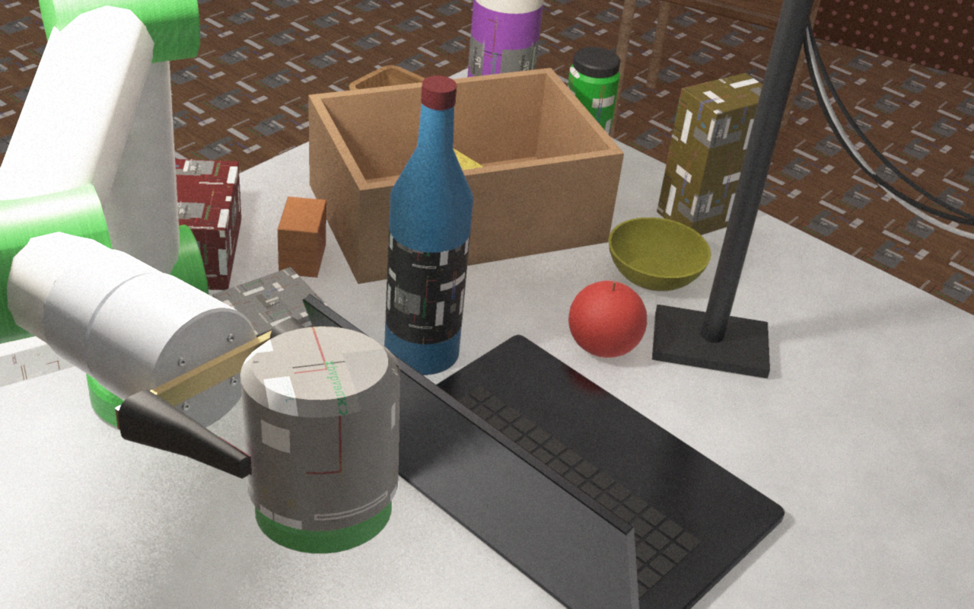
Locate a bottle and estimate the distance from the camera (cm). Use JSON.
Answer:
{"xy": [429, 241], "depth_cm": 110.4}

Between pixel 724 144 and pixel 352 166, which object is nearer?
pixel 352 166

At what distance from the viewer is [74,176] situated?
0.776 m

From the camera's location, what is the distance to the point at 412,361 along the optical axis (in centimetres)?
119.5

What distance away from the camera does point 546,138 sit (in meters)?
1.498

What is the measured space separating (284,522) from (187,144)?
99.81 inches

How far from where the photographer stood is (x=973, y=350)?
1309mm

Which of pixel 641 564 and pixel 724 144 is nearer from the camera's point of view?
pixel 641 564

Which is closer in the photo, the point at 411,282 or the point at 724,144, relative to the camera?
the point at 411,282

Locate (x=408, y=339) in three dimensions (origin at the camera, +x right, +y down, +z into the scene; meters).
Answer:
(-0.076, 0.033, 1.179)

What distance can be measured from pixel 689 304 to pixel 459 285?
11.90 inches

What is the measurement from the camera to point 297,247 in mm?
1288

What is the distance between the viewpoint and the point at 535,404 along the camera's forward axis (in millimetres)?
1167

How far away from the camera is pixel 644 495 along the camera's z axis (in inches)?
42.79

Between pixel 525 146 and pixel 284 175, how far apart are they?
0.300 meters

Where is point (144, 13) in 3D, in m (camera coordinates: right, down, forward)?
(-0.239, -0.203, 0.851)

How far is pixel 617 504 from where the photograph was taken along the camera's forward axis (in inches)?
42.30

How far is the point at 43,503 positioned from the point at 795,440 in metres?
0.688
